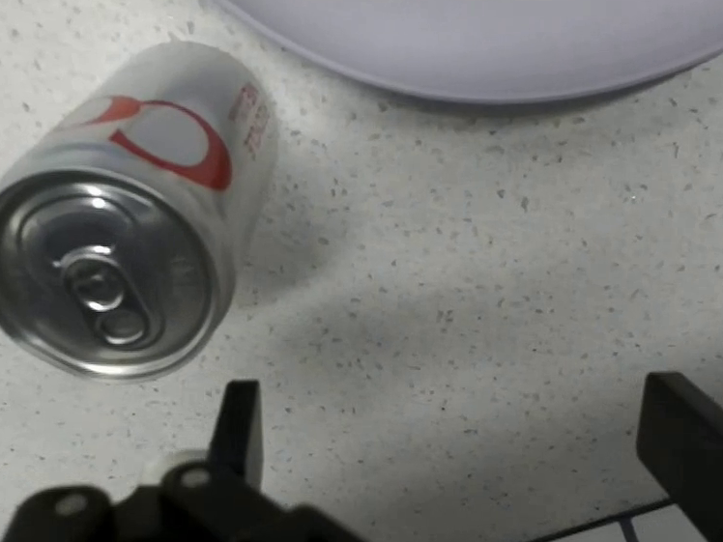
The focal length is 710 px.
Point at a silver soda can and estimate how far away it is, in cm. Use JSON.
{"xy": [116, 223], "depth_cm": 14.5}
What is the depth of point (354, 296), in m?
0.274
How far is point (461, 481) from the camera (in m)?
0.330
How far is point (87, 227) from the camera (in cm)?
14.5
